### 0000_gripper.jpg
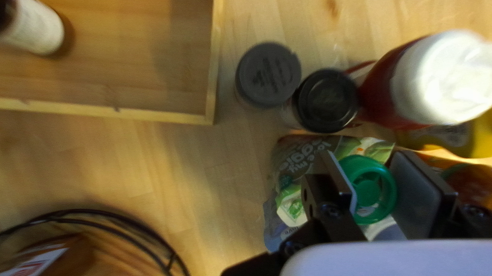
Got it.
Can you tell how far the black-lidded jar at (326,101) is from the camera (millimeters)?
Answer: 223 millimeters.
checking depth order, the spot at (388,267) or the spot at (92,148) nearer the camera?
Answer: Closer: the spot at (388,267)
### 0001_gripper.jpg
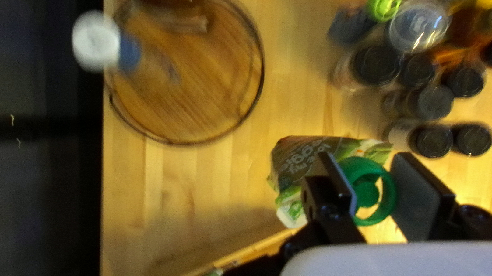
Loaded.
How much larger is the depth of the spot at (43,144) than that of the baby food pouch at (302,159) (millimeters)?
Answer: 383 millimeters behind.
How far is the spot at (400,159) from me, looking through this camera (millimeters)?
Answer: Its depth is about 149 millimeters.
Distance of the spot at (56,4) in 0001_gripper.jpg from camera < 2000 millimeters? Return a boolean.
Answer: True
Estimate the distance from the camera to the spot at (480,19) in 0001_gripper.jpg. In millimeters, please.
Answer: I'd say 365 millimeters.
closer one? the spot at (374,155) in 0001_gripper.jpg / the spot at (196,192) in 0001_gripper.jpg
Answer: the spot at (374,155) in 0001_gripper.jpg
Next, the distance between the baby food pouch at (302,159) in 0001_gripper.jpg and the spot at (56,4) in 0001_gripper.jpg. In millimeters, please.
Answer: Looks like 656 millimeters.
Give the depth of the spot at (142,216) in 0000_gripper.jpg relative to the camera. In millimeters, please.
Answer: 330 millimeters or so.
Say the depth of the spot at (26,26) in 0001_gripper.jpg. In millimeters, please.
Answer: Around 562 millimeters.
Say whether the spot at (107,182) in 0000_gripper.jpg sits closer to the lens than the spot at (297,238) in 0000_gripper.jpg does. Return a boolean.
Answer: False
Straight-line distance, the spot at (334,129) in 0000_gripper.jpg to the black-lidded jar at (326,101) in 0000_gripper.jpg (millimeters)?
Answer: Best guess: 21 millimeters.
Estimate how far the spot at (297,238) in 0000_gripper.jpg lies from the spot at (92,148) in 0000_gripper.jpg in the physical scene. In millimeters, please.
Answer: Roughly 275 millimeters in a straight line.
